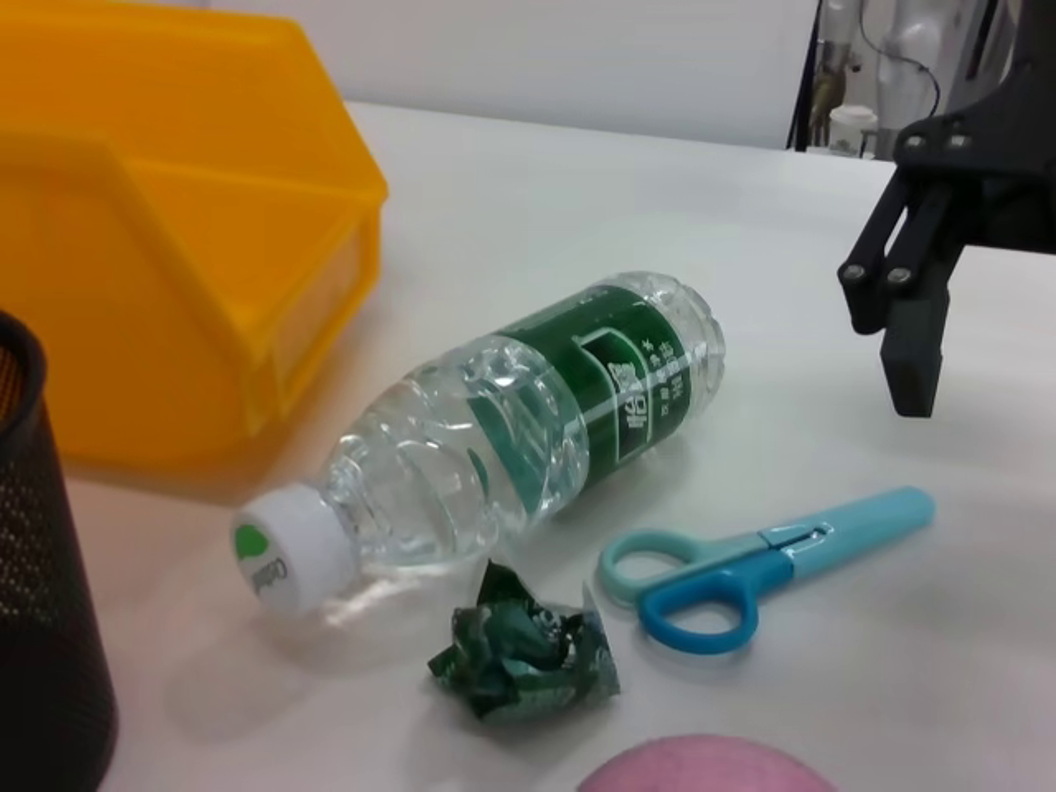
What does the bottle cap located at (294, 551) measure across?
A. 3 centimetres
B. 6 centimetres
A

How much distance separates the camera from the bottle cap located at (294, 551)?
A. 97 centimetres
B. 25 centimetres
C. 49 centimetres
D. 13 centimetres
B

